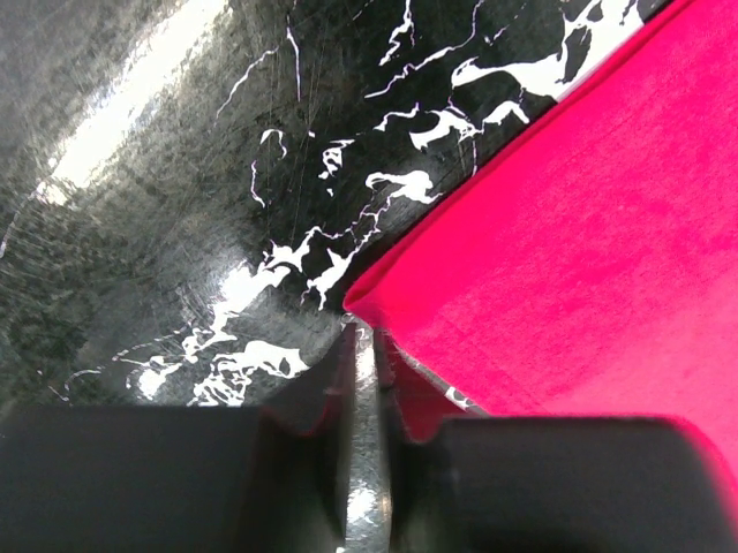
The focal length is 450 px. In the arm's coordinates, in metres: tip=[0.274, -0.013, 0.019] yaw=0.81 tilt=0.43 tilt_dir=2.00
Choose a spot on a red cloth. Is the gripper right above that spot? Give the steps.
Red cloth: pixel (567, 287)
Where the gripper would land: (360, 321)
Offset right in the image ≈ 0.077 m
Offset up in the image ≈ 0.009 m
Image right, in the arm's axes = (cos(yaw), sin(yaw)) = (cos(0.81), sin(0.81)) = (0.689, 0.724)
Image up, in the arm's axes = (-sin(yaw), cos(yaw)) = (-0.724, 0.689)
Move = offset right × image right + offset up × image up = 0.077 × (0.689, 0.724) + 0.009 × (-0.724, 0.689) = (0.047, 0.062) m
New position = tip + move = (0.274, -0.013) + (0.047, 0.062) = (0.321, 0.049) m
Length of the move = √(0.047² + 0.062²) = 0.078 m
Lined up (within 0.02 m)? 0.078 ≥ 0.02, so no
